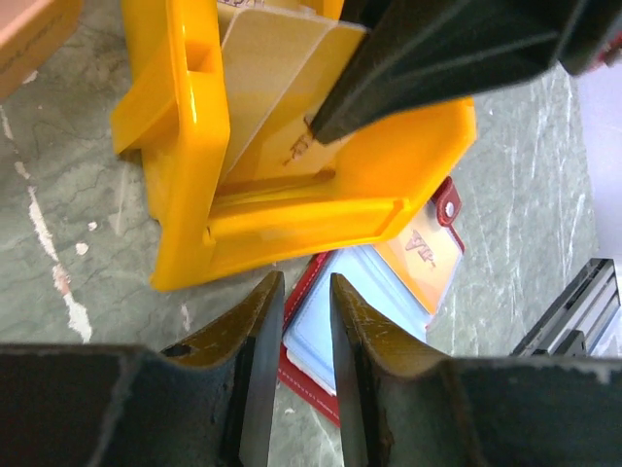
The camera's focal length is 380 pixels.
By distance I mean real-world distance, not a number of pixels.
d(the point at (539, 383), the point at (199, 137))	7.4 cm
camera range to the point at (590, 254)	49.8 cm
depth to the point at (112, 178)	14.1 cm
